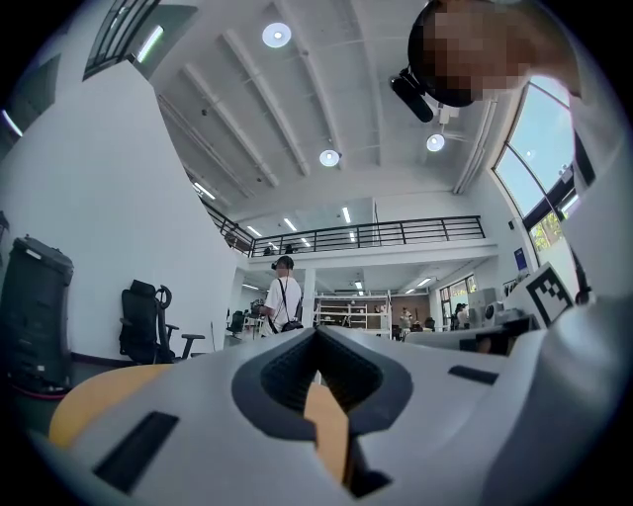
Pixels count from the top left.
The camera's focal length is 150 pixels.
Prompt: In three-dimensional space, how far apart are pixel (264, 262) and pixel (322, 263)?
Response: 2.05 m.

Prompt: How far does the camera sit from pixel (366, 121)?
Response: 3.55 m.

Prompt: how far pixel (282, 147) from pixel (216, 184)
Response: 3.56 m.

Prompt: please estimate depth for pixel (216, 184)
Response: 5.67 m.

